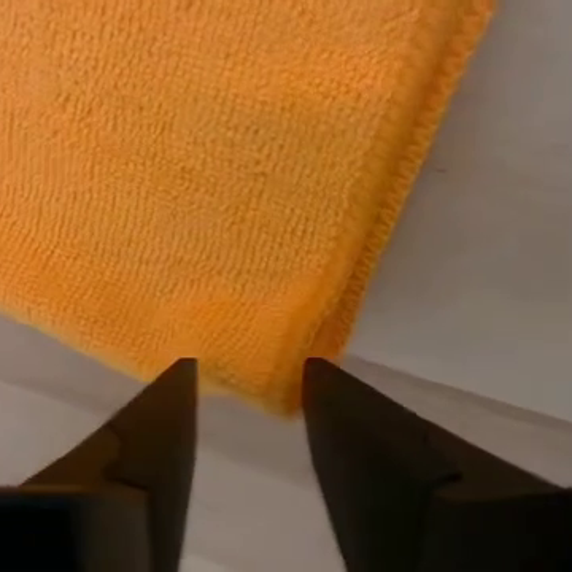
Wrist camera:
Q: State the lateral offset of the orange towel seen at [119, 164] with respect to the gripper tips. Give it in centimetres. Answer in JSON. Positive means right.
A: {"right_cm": -3.3}
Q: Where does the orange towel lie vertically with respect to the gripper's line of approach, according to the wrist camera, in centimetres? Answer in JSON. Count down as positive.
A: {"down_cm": -4.0}
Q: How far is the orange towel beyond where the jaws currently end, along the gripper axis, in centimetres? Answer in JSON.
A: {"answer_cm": 3.2}
